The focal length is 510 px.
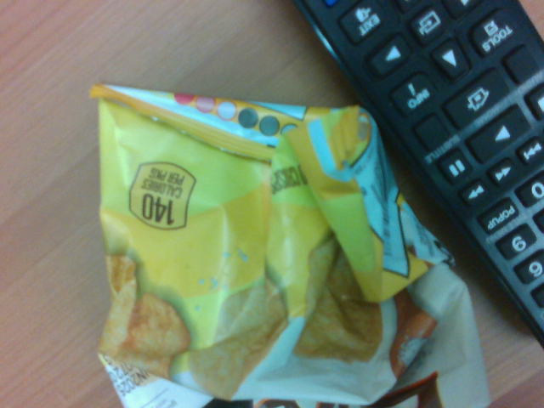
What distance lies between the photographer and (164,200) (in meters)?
0.117

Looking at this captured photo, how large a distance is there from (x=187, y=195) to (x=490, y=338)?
9.3 centimetres

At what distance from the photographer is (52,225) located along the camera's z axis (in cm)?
13.9

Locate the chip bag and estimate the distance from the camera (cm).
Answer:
(246, 255), 11.0 cm

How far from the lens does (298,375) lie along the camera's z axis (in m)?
0.106

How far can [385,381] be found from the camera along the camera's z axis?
10.8 cm

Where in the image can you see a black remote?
(459, 127)

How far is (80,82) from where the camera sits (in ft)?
0.429

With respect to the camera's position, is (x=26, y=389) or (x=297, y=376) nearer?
(x=297, y=376)

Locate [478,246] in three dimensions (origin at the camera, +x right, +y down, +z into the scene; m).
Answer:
(0.050, 0.011, 0.125)

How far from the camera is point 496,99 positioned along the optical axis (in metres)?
0.119

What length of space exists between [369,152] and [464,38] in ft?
0.119

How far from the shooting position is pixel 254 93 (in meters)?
0.132

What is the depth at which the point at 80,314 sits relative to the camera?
144 millimetres

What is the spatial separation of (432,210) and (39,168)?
0.339 feet

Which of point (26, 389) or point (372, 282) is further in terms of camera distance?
point (26, 389)

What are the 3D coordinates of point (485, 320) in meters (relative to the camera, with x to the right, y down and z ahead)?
(0.059, 0.034, 0.144)
